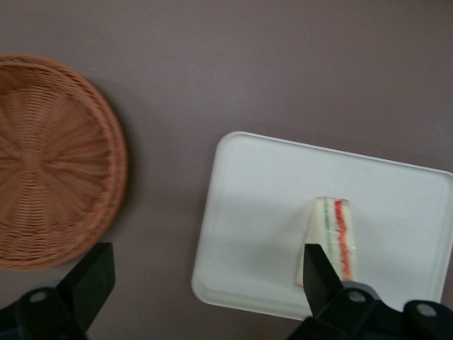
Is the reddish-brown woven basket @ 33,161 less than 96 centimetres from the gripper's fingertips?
Yes.

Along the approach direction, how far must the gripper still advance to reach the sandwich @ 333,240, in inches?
10.2 inches.

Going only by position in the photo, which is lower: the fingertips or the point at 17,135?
The fingertips.

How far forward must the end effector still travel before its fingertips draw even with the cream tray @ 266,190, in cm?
31.7 centimetres.

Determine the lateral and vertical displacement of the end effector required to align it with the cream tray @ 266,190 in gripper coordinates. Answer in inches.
2.4 inches to the right / 2.8 inches down.

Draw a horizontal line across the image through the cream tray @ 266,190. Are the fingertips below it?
Yes.

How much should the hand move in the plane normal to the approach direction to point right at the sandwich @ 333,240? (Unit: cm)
14.8 centimetres to the right / 12.4 centimetres down.

